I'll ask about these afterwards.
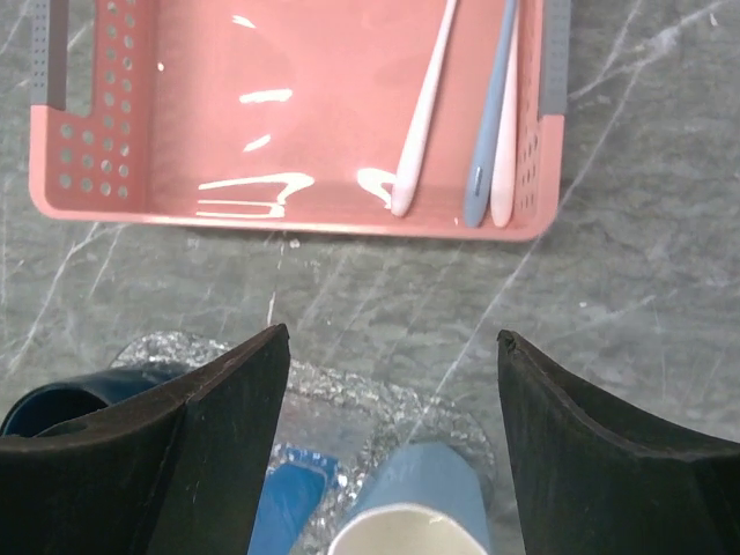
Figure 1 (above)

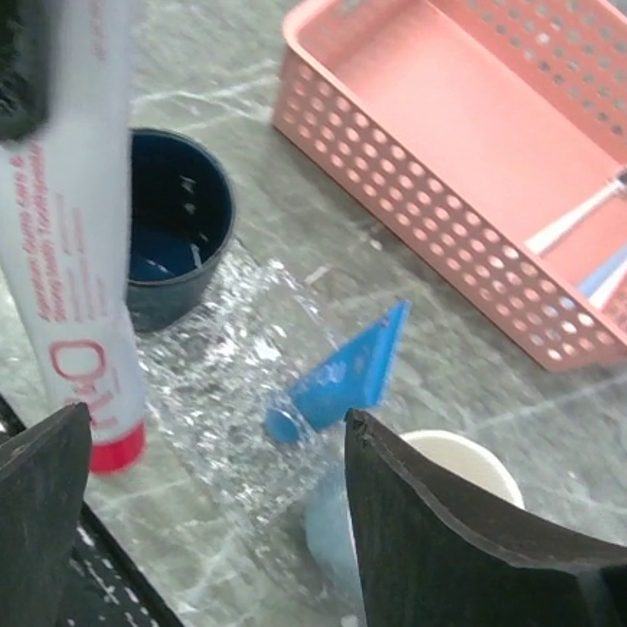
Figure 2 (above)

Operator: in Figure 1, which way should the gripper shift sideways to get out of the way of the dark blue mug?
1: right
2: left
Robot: 1
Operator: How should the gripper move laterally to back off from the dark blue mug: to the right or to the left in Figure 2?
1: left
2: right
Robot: 2
